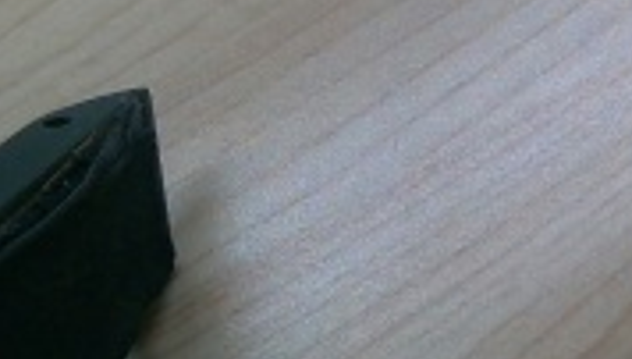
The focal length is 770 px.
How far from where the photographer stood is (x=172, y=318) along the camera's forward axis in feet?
0.33

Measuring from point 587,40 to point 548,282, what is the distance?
0.03 metres

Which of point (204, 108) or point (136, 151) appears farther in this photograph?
point (204, 108)

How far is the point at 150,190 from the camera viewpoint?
0.282ft

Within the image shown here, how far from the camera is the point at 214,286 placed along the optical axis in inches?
3.92

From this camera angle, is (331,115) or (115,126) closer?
(115,126)

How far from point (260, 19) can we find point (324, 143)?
0.071ft

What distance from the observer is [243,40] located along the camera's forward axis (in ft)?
0.36

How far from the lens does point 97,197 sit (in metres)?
0.08

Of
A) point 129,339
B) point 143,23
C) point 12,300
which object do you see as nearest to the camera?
point 12,300

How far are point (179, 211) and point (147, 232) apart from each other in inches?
0.71

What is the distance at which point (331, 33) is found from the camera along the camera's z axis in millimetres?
108

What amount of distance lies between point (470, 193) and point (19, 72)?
6.5cm

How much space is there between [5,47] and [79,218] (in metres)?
0.05

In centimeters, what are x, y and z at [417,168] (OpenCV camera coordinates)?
(1.3, -0.1, 9.9)

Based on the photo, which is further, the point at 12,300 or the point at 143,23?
the point at 143,23

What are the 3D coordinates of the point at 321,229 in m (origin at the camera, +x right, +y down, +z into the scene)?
(0.001, 0.006, 0.099)

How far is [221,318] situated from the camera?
3.86 inches

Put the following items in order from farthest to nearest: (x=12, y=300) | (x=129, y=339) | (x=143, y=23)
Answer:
(x=143, y=23)
(x=129, y=339)
(x=12, y=300)

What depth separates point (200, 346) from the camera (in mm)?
97

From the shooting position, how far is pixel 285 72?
107 millimetres

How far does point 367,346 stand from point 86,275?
0.03 m

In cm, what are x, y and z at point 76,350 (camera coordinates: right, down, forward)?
(-2.1, 1.5, 7.7)
